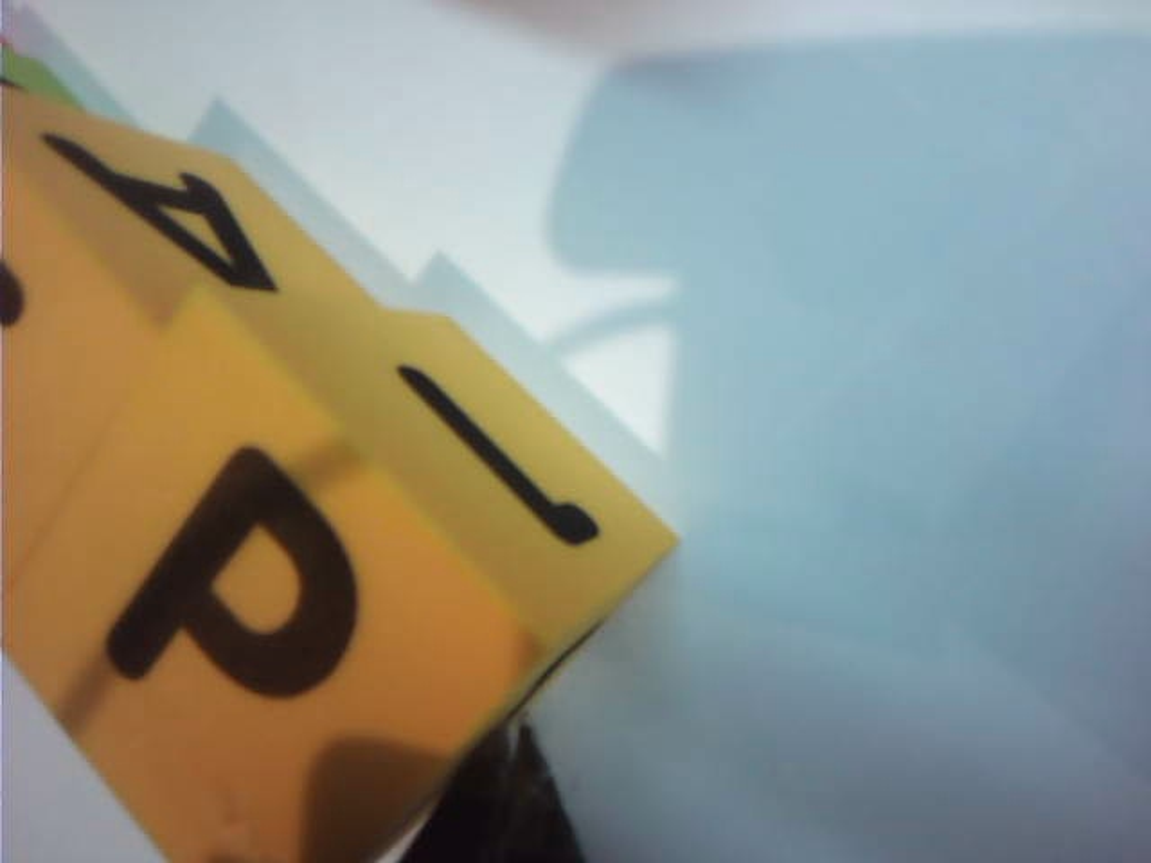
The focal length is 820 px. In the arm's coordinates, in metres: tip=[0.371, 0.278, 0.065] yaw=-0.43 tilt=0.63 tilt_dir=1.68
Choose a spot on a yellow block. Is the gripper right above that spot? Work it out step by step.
Yellow block: pixel (229, 619)
Where the gripper would land: (592, 677)
Error right in the image: about -0.021 m
Error up in the image: about 0.018 m
Image right, in the arm's axes = (cos(yaw), sin(yaw)) = (cos(-0.43), sin(-0.43)) = (0.909, -0.417)
Image up, in the arm's axes = (-sin(yaw), cos(yaw)) = (0.417, 0.909)
Move = error right * image right + error up * image up = -0.021 * (0.909, -0.417) + 0.018 * (0.417, 0.909) = (-0.012, 0.025) m
Goal = tip + move = (0.371, 0.278) + (-0.012, 0.025) = (0.359, 0.303) m
Distance to move = sqrt((-0.012)^2 + 0.025^2) = 0.028 m
Lined up (within 0.02 m)? 0.028 >= 0.02, so no
